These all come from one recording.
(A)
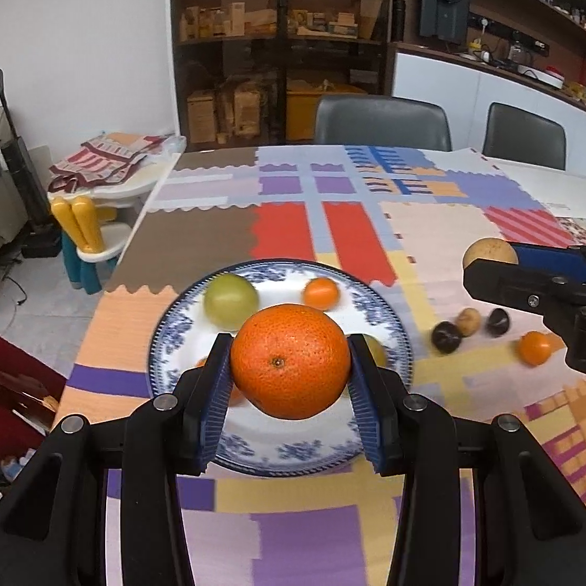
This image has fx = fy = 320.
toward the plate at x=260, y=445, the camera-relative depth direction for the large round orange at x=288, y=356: farther
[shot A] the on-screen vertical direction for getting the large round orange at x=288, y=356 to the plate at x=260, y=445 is down
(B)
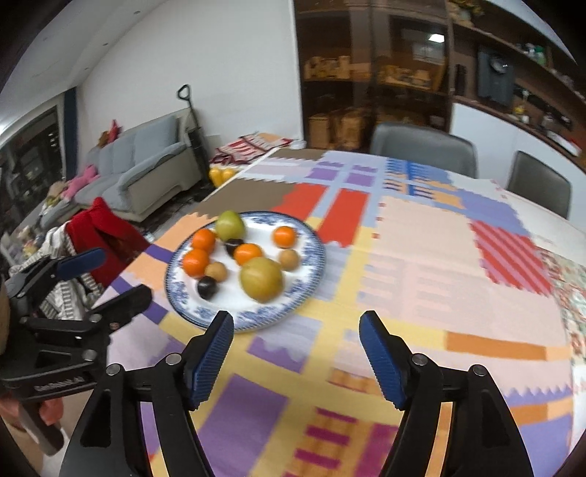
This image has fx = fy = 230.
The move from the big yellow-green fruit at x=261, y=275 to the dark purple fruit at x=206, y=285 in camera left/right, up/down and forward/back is 6.9 centimeters to the left, 1.5 centimeters down and 1.9 centimeters forward.
